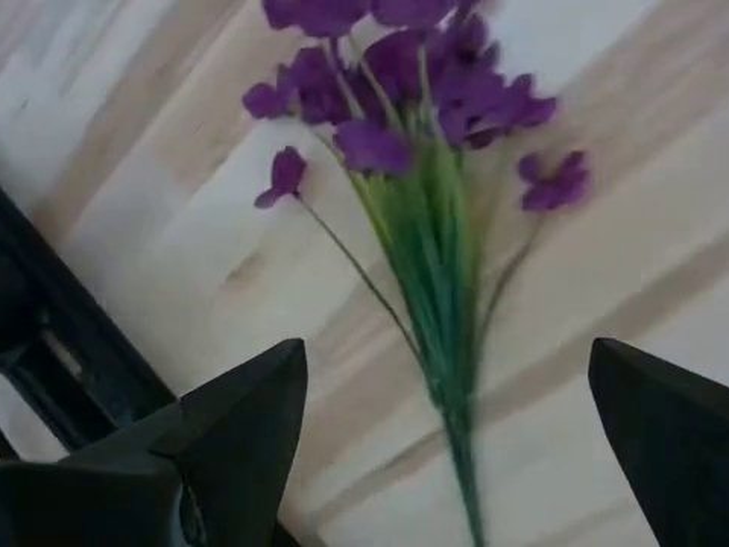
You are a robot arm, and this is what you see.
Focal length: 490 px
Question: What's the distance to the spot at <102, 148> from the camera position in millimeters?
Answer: 285 millimetres

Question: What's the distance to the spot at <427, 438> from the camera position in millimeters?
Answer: 258 millimetres

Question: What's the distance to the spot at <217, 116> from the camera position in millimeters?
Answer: 258 millimetres

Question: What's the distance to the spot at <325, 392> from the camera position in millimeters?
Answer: 272 millimetres

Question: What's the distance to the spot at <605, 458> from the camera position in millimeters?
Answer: 229 millimetres

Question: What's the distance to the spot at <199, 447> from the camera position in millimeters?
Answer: 65 millimetres

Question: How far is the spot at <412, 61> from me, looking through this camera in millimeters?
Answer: 217 millimetres

